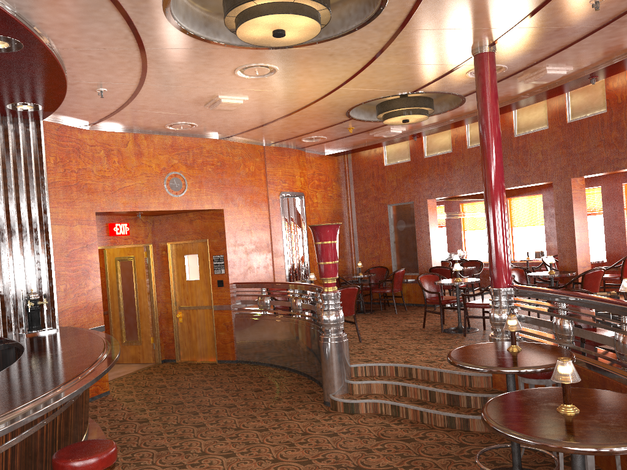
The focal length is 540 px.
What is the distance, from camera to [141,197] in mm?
7698

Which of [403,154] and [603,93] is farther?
[403,154]

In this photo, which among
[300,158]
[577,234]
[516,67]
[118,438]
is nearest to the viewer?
[118,438]

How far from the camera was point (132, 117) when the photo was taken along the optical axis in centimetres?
697

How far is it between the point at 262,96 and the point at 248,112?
30.4 inches

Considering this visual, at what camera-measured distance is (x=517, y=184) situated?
8.65 metres

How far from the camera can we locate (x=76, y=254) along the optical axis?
273 inches

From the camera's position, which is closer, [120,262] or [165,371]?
[165,371]

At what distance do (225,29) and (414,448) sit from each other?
3951 mm

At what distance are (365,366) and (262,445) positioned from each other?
1.65m

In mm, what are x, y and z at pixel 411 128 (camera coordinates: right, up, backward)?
(1655, 1927, -9146)

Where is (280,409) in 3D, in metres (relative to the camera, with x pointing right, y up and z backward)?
(-0.36, -1.86, -6.04)

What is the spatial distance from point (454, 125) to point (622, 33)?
381cm

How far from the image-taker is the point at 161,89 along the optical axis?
19.2 feet

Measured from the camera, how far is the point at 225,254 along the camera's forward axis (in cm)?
859

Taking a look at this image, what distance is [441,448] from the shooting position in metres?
4.64

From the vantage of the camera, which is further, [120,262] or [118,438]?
[120,262]

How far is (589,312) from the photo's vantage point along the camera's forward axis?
420 cm

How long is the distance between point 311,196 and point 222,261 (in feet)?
8.84

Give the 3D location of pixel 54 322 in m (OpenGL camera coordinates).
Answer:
(-3.11, -0.96, -6.52)

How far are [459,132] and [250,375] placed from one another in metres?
5.51

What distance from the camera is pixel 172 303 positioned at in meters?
9.00

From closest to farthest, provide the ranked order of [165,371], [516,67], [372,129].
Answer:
[516,67], [165,371], [372,129]
